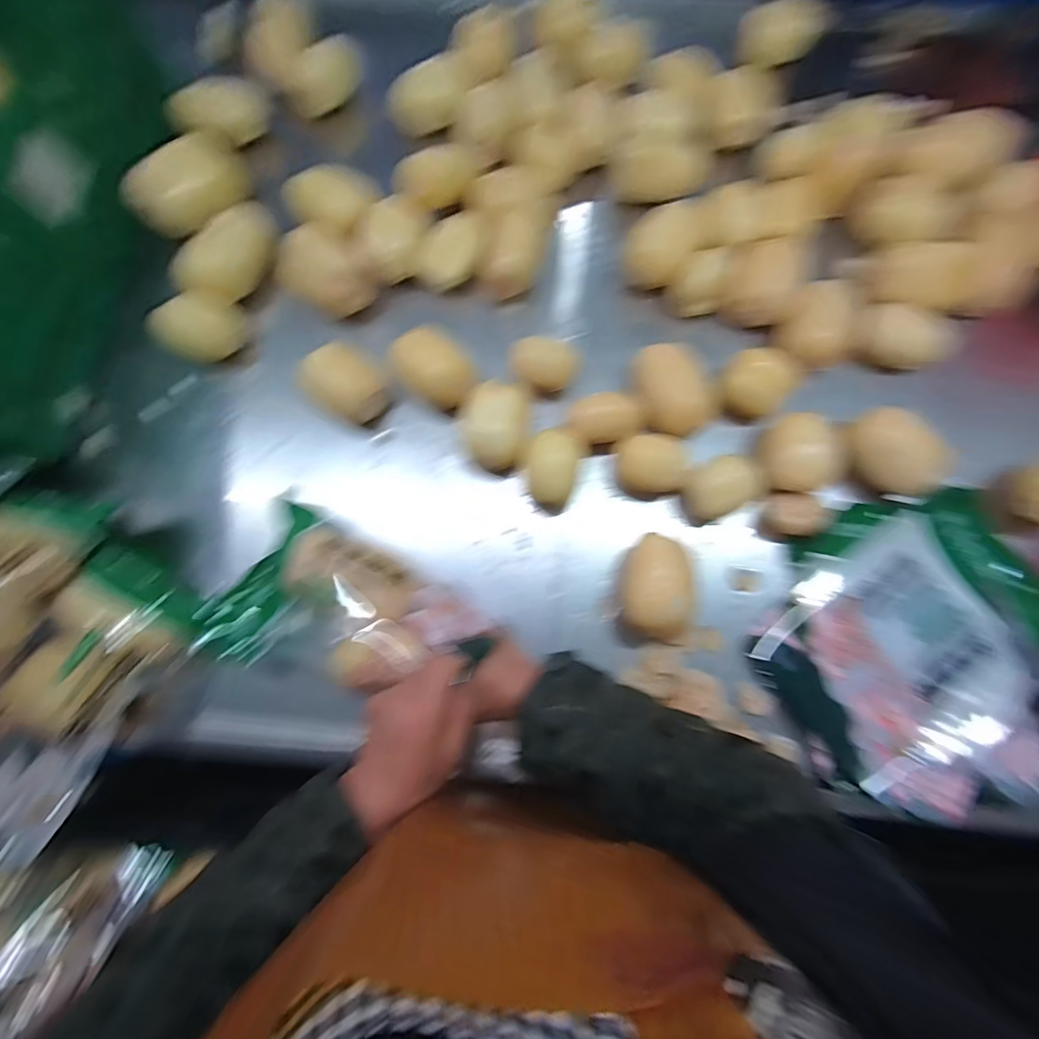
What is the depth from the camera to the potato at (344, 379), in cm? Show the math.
Edges: (307, 355), (386, 411)
True size across the view ~ 11.6 cm
Size in the image = sqrt((386 - 307)**2 + (411 - 355)**2) = 97 px
Focal length ~ 450 px
Depth = focal length * true size / size in the image = 450 * 11.6 / 97 = 53.8 cm
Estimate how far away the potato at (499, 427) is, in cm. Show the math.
Edges: (495, 380), (495, 474)
True size across the view ~ 11.0 cm
Size in the image = 474 - 380 = 94 px
Depth = focal length * true size / size in the image = 450 * 11.0 / 94 = 52.7 cm
